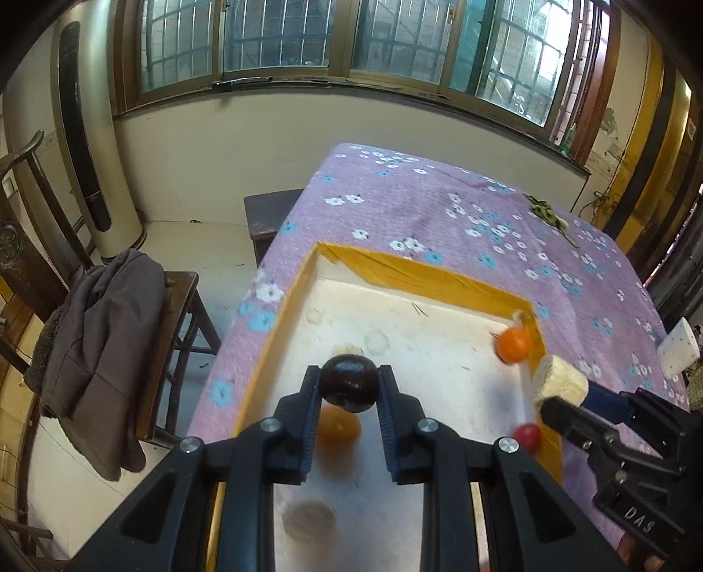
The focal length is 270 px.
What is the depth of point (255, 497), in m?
0.05
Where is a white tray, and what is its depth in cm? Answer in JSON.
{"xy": [396, 269], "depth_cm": 24.1}
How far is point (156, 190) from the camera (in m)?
1.28
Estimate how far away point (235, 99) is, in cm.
91.0
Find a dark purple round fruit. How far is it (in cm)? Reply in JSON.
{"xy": [349, 383], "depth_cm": 10.9}
